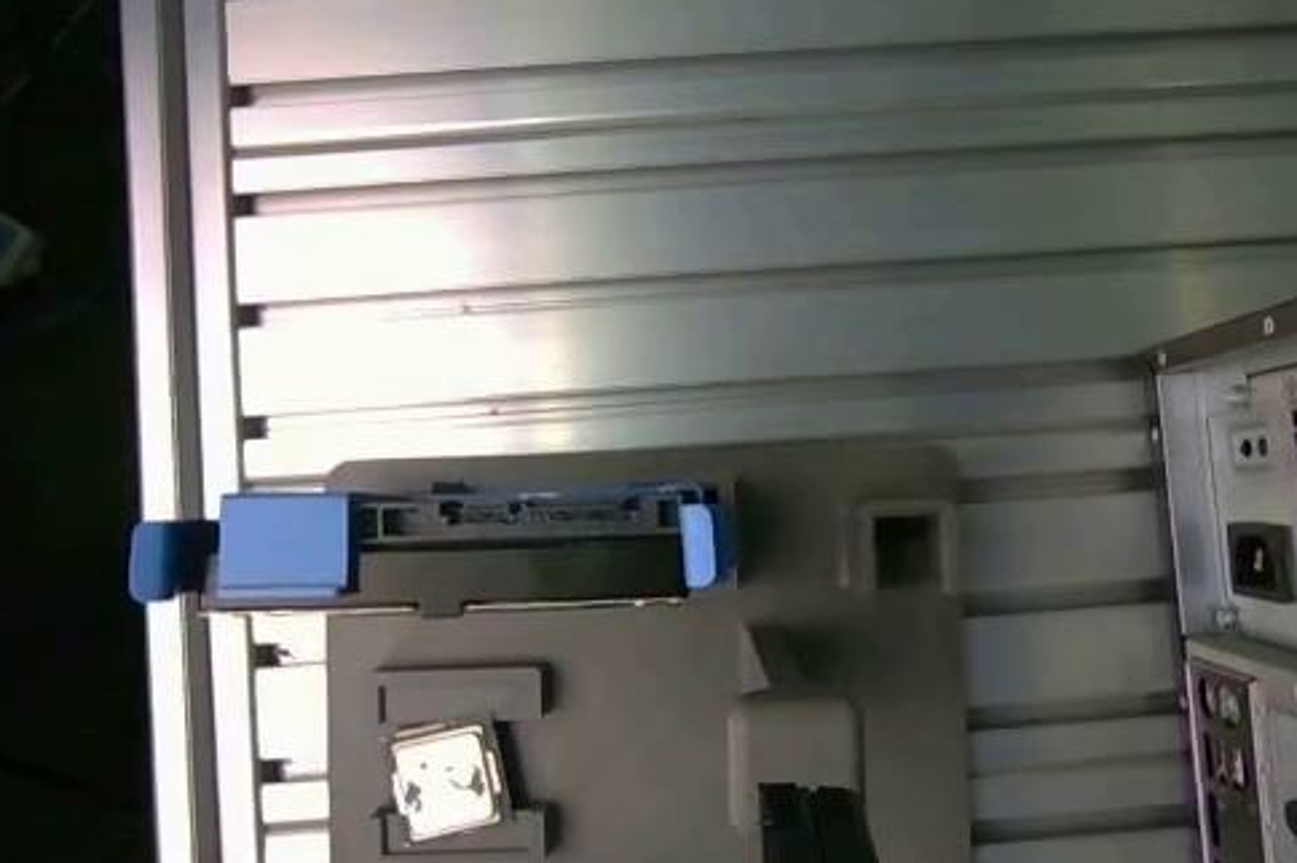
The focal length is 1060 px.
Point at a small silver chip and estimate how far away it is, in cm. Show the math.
Pixel: (451, 781)
Edge pixels: (393, 790), (506, 768)
Size in the image = √((506 - 393)² + (790 - 768)²) = 115 px
Real size ≈ 3.7 cm
Distance from the camera = focal length × real size / size in the image = 1060 × 3.7 / 115 = 34.1 cm
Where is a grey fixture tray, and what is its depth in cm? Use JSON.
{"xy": [665, 690], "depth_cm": 36.1}
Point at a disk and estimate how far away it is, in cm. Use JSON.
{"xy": [515, 553], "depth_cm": 21.6}
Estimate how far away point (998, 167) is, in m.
0.38
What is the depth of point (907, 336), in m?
0.38
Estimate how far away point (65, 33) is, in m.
1.18
